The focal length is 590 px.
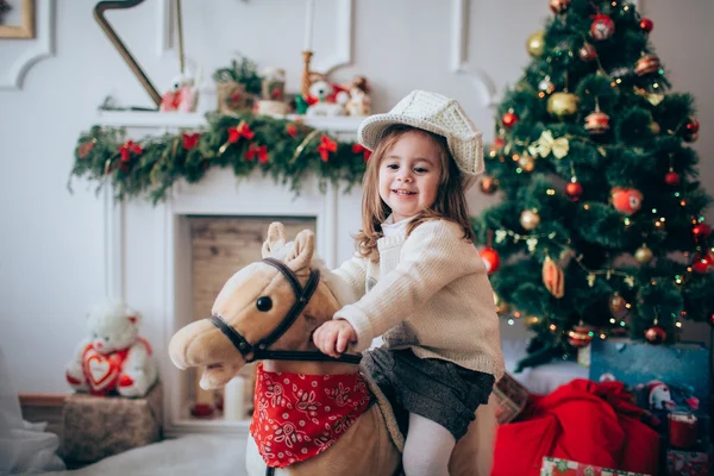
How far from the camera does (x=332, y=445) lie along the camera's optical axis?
101 centimetres

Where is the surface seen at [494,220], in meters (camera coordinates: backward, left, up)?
(-2.42, -0.56, 0.07)

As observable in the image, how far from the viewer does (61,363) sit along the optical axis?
118 inches

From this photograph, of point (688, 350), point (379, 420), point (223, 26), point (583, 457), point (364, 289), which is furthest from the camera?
point (223, 26)

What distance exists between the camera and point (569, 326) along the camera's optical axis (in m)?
2.39

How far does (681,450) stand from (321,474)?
1.79 metres

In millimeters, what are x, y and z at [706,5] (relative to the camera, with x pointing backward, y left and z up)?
(-2934, -1735, 1156)

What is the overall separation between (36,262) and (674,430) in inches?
117

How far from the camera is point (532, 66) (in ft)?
8.20

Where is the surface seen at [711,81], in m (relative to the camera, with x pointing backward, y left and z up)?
(-2.95, -1.77, 0.78)

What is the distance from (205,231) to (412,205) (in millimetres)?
1964

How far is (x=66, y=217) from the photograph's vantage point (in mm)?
2963

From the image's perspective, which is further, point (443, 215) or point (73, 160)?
point (73, 160)

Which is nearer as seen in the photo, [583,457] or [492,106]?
[583,457]

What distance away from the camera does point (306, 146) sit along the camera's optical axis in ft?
8.26

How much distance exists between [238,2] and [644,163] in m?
1.98

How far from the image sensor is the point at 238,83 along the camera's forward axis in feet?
8.71

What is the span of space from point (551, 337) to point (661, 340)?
1.31 ft

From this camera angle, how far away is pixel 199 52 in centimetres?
290

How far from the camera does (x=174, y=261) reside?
2.73 metres

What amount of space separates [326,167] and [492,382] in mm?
1555

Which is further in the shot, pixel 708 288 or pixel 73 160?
pixel 73 160

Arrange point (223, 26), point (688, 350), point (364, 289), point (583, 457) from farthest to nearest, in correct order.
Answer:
point (223, 26)
point (688, 350)
point (583, 457)
point (364, 289)
